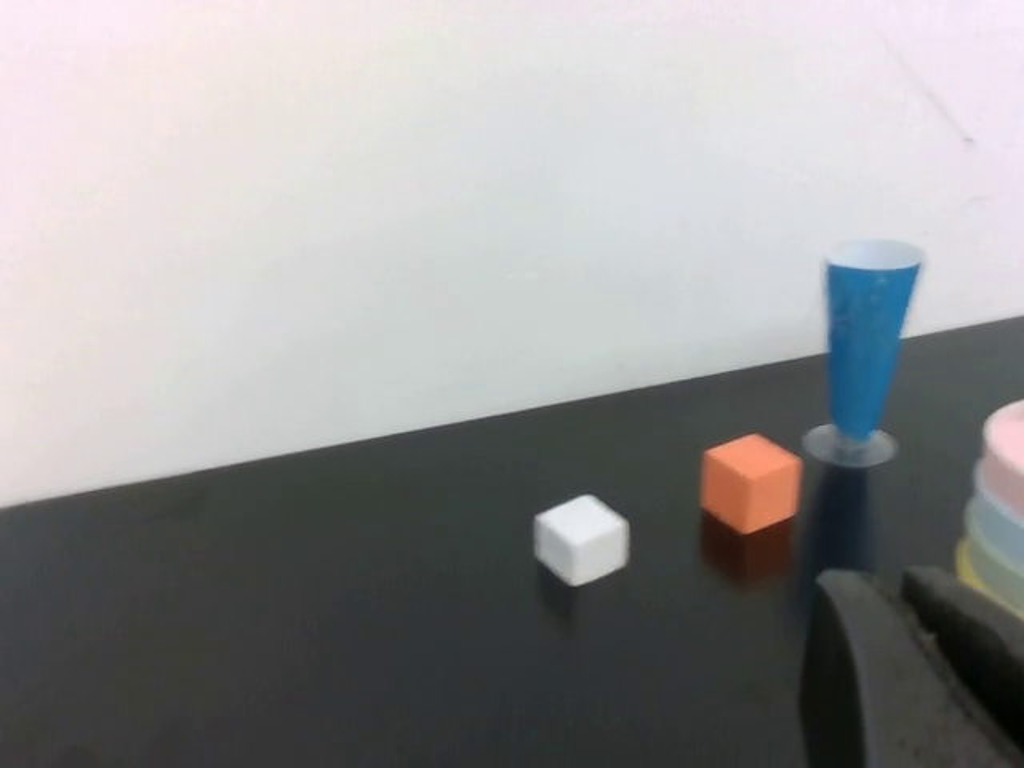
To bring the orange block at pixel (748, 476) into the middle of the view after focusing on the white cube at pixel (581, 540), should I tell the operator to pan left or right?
right
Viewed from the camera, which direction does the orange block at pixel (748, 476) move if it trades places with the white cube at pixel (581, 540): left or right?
left
